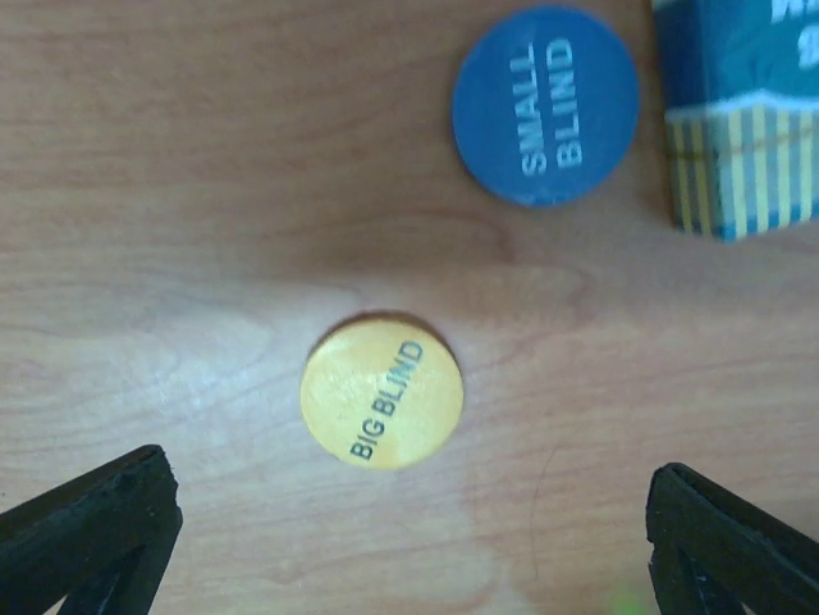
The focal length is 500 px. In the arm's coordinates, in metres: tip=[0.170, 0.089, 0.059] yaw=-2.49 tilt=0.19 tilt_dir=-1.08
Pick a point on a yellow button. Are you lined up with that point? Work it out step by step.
Yellow button: at (381, 391)
Spot straight below the gripper: (411, 368)
Error right in the picture: about -0.008 m
Error up in the picture: about -0.007 m
Picture right, in the arm's axes = (cos(yaw), sin(yaw)) = (cos(-2.49), sin(-2.49)) = (-0.795, -0.606)
Picture up, in the arm's axes = (-sin(yaw), cos(yaw)) = (0.606, -0.795)
Move = error right * picture right + error up * picture up = -0.008 * (-0.795, -0.606) + (-0.007) * (0.606, -0.795) = (0.002, 0.010) m
Target = tip + move = (0.170, 0.089) + (0.002, 0.010) = (0.172, 0.099) m
Distance to move = sqrt(0.002^2 + 0.010^2) = 0.010 m
Lined up (within 0.02 m)? 0.010 < 0.02, so yes
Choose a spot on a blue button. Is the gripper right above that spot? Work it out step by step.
Blue button: at (544, 105)
Spot straight below the gripper: (411, 368)
Error right in the picture: about 0.034 m
Error up in the picture: about 0.070 m
Picture right, in the arm's axes = (cos(yaw), sin(yaw)) = (cos(-2.49), sin(-2.49)) = (-0.795, -0.606)
Picture up, in the arm's axes = (-sin(yaw), cos(yaw)) = (0.606, -0.795)
Move = error right * picture right + error up * picture up = 0.034 * (-0.795, -0.606) + 0.070 * (0.606, -0.795) = (0.015, -0.076) m
Target = tip + move = (0.170, 0.089) + (0.015, -0.076) = (0.185, 0.013) m
Distance to move = sqrt(0.015^2 + (-0.076)^2) = 0.077 m
Lined up (within 0.02 m)? 0.077 >= 0.02, so no
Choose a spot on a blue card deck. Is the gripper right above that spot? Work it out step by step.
Blue card deck: at (742, 115)
Spot straight below the gripper: (411, 368)
Error right in the picture: about 0.075 m
Error up in the picture: about 0.066 m
Picture right, in the arm's axes = (cos(yaw), sin(yaw)) = (cos(-2.49), sin(-2.49)) = (-0.795, -0.606)
Picture up, in the arm's axes = (-sin(yaw), cos(yaw)) = (0.606, -0.795)
Move = error right * picture right + error up * picture up = 0.075 * (-0.795, -0.606) + 0.066 * (0.606, -0.795) = (-0.020, -0.098) m
Target = tip + move = (0.170, 0.089) + (-0.020, -0.098) = (0.150, -0.009) m
Distance to move = sqrt((-0.020)^2 + (-0.098)^2) = 0.100 m
Lined up (within 0.02 m)? 0.100 >= 0.02, so no
